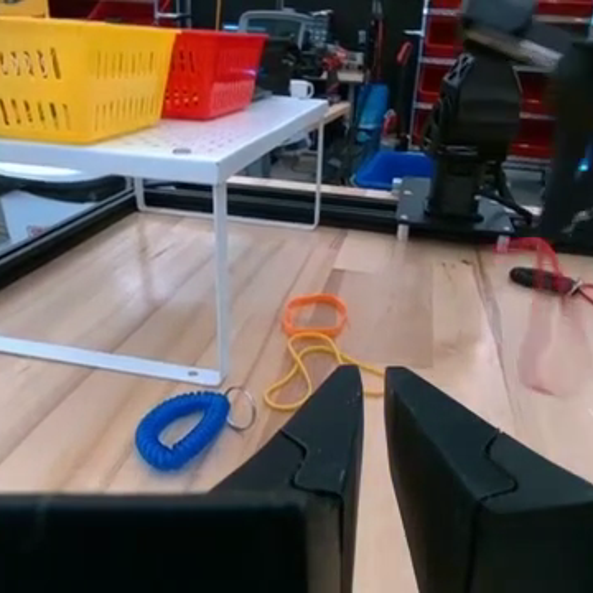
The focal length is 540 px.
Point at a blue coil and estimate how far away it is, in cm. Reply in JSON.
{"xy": [168, 458], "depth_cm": 25.5}
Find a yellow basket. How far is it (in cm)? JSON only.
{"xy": [30, 79], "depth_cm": 25.1}
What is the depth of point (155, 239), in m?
0.542
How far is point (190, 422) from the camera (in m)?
0.291
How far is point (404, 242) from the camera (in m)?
0.573
